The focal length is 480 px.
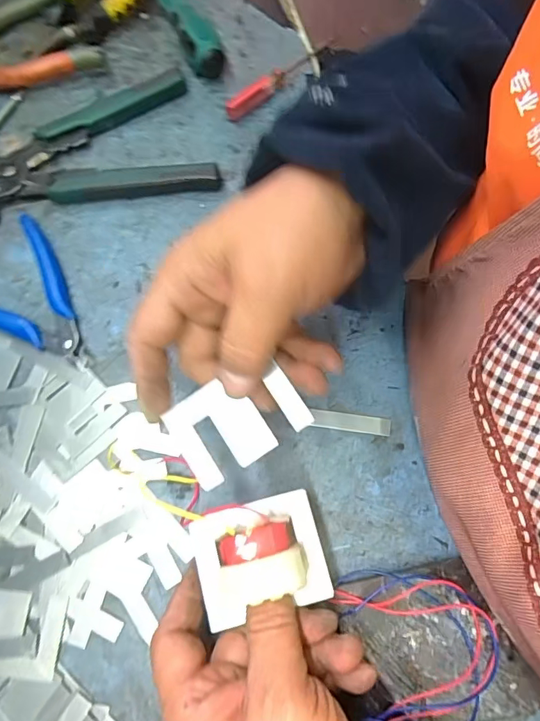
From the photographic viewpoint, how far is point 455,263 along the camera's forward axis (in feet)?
0.822

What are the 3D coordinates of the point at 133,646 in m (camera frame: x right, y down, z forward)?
(-0.080, 0.168, 0.278)

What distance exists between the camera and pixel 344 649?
0.755ft

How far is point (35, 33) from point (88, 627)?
469 mm

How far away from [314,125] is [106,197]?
0.203 m

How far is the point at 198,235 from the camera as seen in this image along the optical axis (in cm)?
22.6

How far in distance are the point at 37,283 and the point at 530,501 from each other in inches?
13.25

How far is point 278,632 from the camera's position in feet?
0.725

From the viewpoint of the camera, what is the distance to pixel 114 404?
1.046ft

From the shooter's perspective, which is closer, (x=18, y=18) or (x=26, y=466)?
(x=26, y=466)

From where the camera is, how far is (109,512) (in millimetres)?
300

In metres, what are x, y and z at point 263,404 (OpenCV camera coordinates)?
(-0.003, 0.023, 0.249)

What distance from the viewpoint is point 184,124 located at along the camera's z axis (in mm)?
395

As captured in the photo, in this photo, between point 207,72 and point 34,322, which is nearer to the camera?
point 34,322

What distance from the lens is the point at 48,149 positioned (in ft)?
1.232

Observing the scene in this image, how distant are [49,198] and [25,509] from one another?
0.743ft

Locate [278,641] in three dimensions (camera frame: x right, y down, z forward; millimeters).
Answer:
(4, 130, 218)

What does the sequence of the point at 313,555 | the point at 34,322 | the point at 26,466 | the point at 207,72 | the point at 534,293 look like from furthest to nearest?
the point at 207,72 > the point at 34,322 > the point at 26,466 > the point at 313,555 > the point at 534,293

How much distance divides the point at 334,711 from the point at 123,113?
421mm

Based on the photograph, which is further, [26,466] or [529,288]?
[26,466]

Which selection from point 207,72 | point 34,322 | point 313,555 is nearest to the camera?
point 313,555

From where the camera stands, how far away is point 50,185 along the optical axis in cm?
35.9

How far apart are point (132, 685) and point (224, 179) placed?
346 mm
